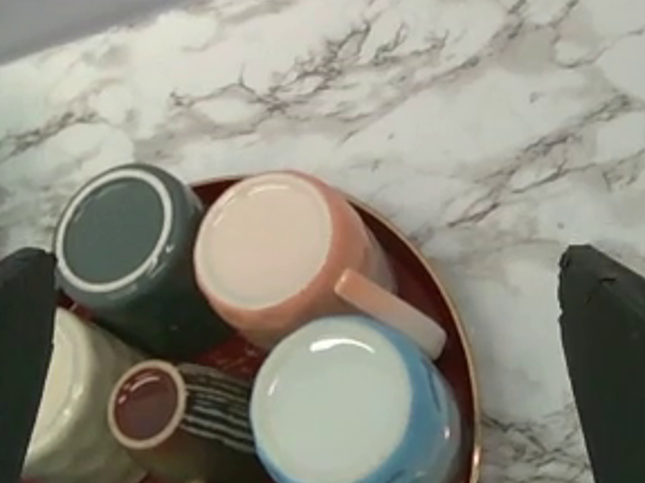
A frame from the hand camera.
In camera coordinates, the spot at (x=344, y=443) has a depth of 38.1 cm.
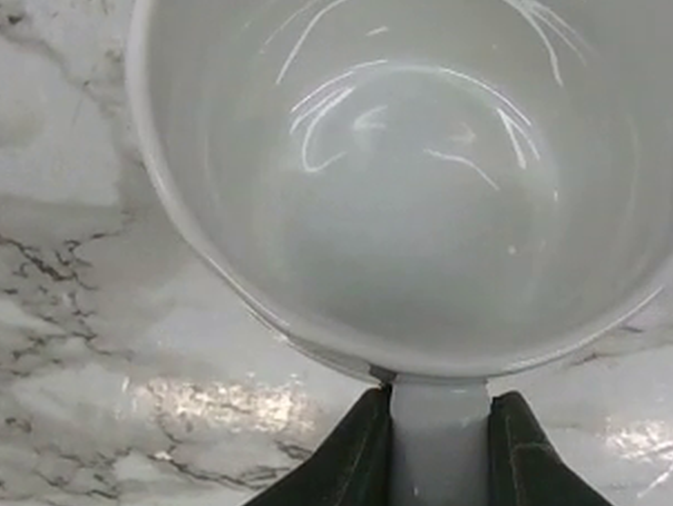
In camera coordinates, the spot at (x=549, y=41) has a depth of 15.1 cm.
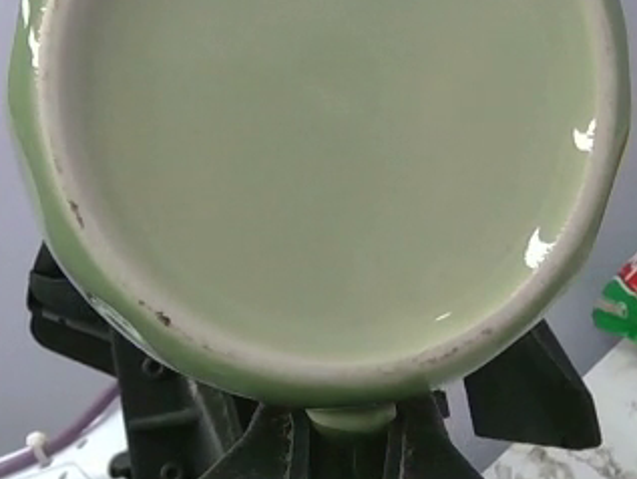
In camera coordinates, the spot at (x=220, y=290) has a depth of 9.7 cm.
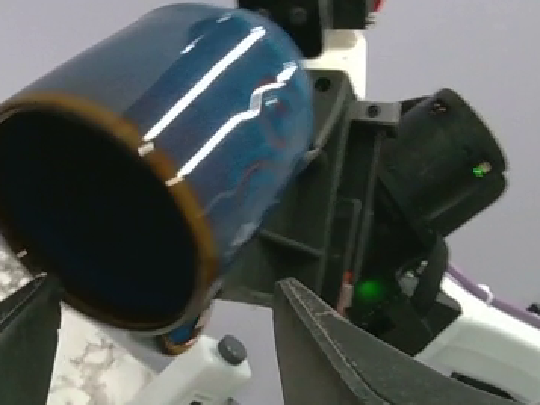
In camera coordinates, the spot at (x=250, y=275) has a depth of 20.1 cm.
